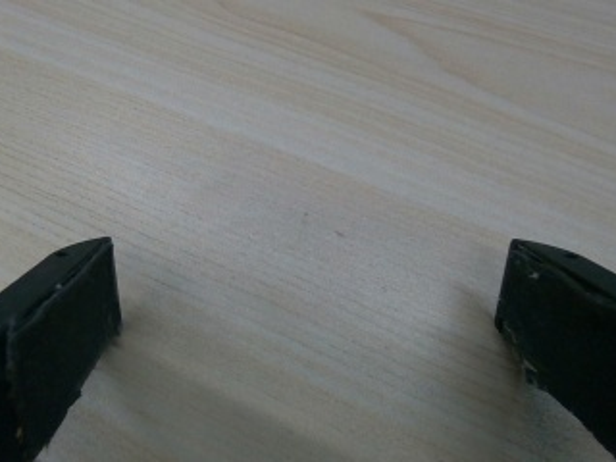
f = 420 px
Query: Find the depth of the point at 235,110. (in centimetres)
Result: 13.2
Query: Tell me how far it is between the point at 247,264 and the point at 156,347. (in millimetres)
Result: 30
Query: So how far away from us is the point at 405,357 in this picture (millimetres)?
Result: 102
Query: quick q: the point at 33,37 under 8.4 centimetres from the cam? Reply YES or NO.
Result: NO.
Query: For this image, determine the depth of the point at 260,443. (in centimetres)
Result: 9.0
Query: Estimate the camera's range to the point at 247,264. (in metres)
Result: 0.109
